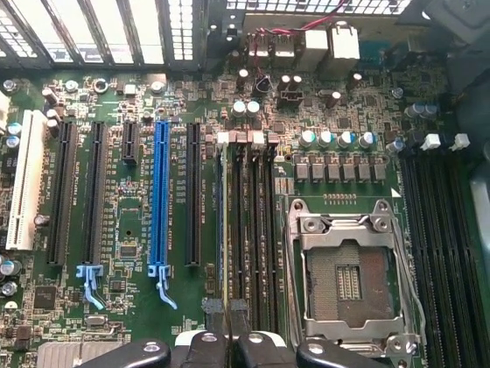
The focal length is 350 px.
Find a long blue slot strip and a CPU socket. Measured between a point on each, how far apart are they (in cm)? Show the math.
Long blue slot strip: at (162, 201), depth ≈ 21.4 cm
CPU socket: at (348, 279), depth ≈ 21.2 cm
Offset in the image plane ≈ 12.5 cm
Depth offset = 21.4 - 21.2 = 0.2 cm
Distance = sqrt(offset in the image plane^2 + depth offset^2) = sqrt(12.5^2 + 0.2^2) = 12.5 cm
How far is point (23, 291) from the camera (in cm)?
20.4
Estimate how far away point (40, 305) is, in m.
0.202
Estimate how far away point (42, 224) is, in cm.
20.6
